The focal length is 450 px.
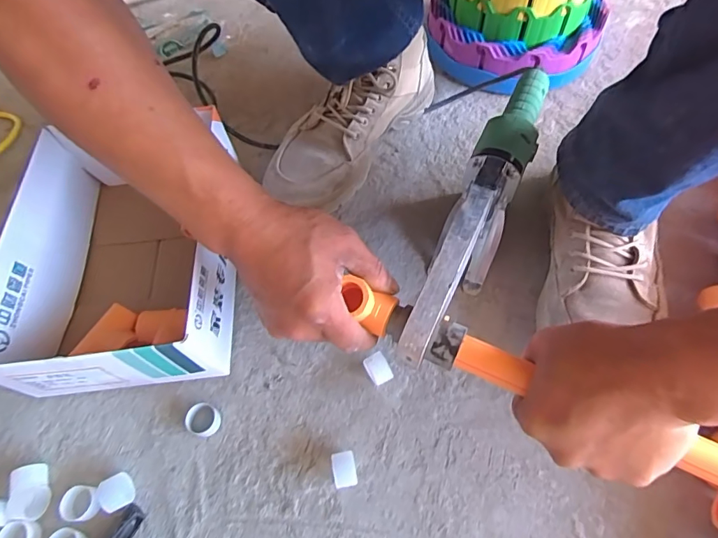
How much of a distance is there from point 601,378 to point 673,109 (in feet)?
0.56

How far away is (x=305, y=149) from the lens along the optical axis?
51.1 centimetres

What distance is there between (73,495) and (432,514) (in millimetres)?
310

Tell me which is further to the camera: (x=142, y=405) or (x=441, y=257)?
(x=142, y=405)

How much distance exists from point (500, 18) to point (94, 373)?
1.962ft

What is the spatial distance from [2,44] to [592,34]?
0.62 meters

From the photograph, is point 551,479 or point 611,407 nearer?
point 611,407

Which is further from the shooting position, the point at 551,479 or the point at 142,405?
the point at 142,405

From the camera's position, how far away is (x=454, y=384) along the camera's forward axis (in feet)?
1.40

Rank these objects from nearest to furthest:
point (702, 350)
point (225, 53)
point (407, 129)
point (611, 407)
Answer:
1. point (702, 350)
2. point (611, 407)
3. point (407, 129)
4. point (225, 53)

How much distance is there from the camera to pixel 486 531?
14.43 inches

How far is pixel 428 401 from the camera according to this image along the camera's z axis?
0.42m

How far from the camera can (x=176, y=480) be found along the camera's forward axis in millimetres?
398

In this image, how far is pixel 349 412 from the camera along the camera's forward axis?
1.377ft

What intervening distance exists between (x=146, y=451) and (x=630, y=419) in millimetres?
394

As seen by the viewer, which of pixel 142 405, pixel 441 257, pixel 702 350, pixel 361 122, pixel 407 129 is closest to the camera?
pixel 702 350

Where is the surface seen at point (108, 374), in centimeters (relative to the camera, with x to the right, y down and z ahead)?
(-21.8, 9.2, 38.8)

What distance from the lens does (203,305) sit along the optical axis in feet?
1.26

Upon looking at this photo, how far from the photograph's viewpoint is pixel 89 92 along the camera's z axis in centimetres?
26.9

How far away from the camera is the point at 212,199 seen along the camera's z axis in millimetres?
305

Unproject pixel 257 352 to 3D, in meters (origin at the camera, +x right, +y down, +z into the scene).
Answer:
(-0.103, 0.085, 0.455)

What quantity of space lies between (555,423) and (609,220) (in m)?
0.18

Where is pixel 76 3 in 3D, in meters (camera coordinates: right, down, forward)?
(-0.161, -0.151, 0.254)
